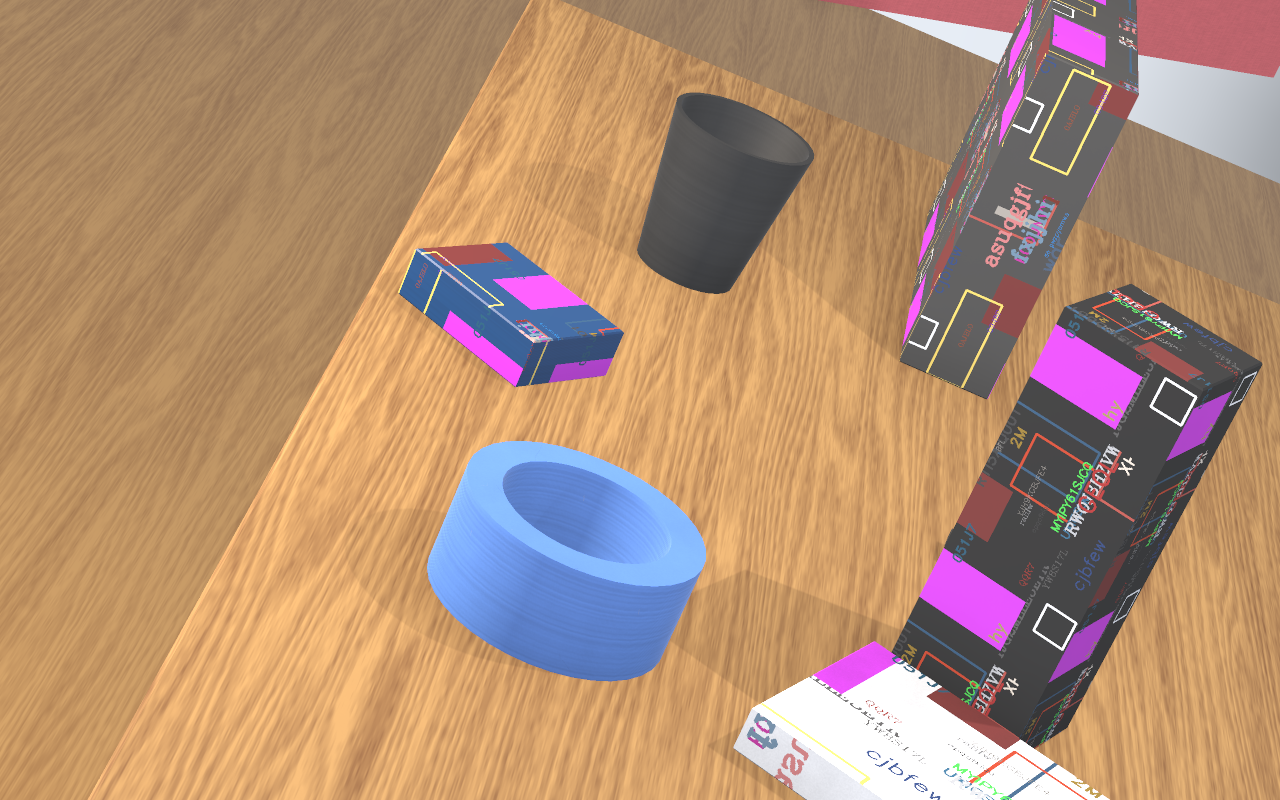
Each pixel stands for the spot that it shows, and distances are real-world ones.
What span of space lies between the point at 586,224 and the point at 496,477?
0.45 m

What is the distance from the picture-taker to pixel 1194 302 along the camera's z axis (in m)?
1.96

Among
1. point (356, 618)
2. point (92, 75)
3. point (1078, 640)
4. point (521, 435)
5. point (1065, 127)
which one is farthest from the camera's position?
point (92, 75)

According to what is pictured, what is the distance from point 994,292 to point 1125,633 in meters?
0.25

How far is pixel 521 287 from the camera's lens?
1474 mm

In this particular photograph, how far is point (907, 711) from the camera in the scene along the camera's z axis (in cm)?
124.9

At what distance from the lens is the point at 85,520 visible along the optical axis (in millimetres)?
3028

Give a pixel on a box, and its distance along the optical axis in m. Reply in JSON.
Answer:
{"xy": [1074, 508], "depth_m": 1.243}

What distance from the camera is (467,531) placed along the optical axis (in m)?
1.21

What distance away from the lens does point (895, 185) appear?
1.93m

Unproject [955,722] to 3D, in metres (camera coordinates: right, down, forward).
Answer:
(0.134, 0.137, 1.257)

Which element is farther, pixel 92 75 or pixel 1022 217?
pixel 92 75

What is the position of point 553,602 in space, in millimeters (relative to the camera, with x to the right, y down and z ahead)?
(-35, 82, 1194)

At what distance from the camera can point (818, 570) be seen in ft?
4.55

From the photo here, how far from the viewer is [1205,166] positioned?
5.87 m

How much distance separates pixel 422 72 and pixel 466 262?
315.6 cm

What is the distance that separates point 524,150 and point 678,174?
146mm

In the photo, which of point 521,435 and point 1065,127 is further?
point 1065,127
